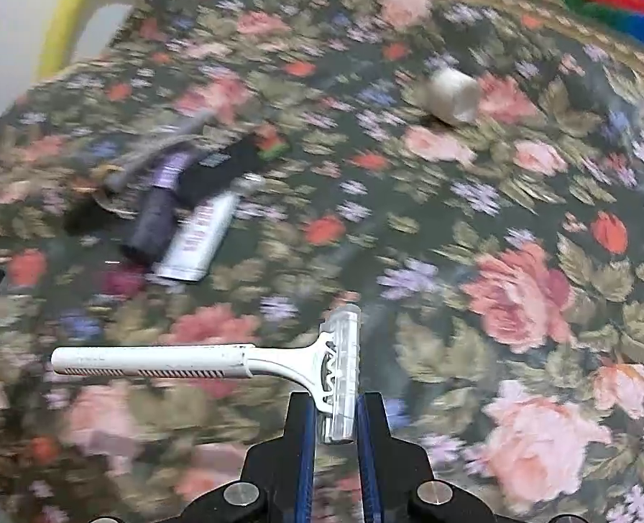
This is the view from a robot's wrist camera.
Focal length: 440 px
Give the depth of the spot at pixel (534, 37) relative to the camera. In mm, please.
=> approx. 294 millimetres
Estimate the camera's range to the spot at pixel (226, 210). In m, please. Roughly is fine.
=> approx. 0.27 metres
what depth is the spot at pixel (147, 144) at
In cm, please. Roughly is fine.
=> approx. 30 centimetres
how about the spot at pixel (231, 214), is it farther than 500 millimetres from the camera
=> no
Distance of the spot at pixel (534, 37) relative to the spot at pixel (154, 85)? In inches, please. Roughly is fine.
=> approx. 13 inches
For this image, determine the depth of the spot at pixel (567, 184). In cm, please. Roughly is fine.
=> approx. 25 centimetres
